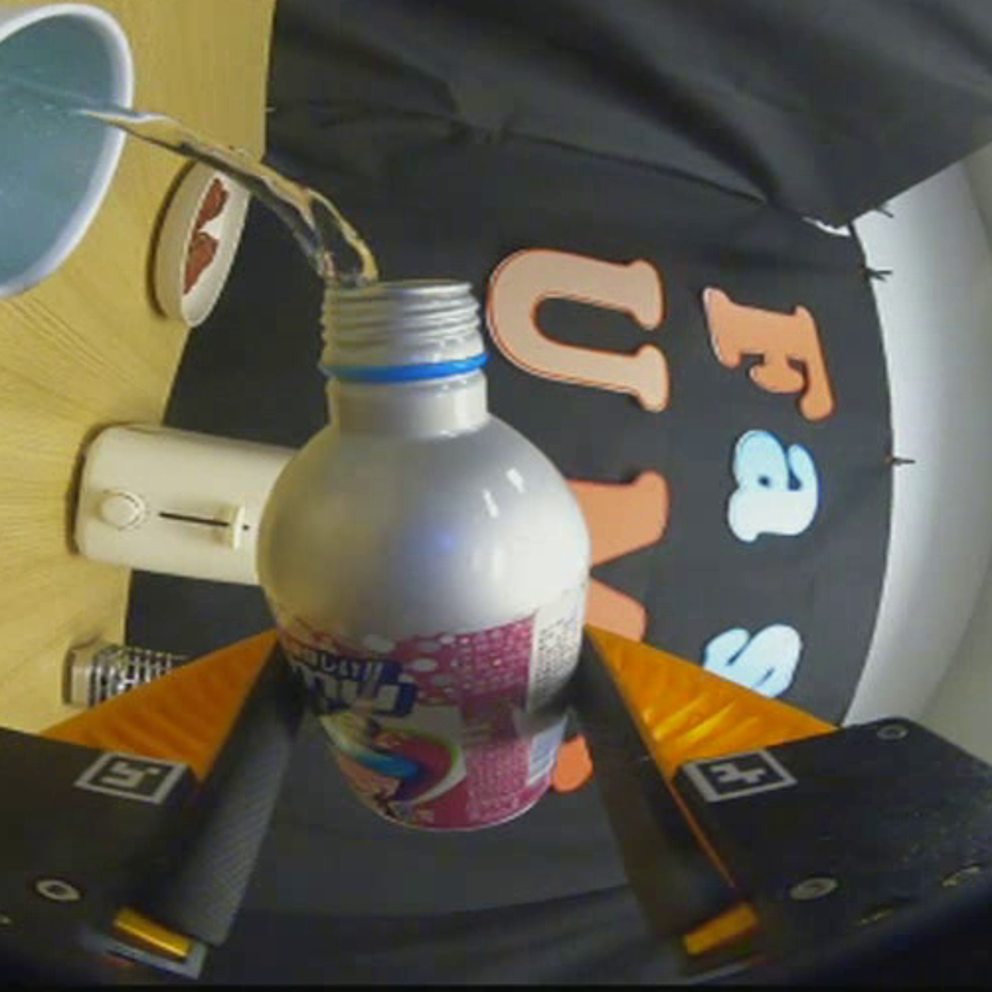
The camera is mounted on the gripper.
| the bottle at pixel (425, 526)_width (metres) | 0.061 |
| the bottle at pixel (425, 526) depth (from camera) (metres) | 0.103 |
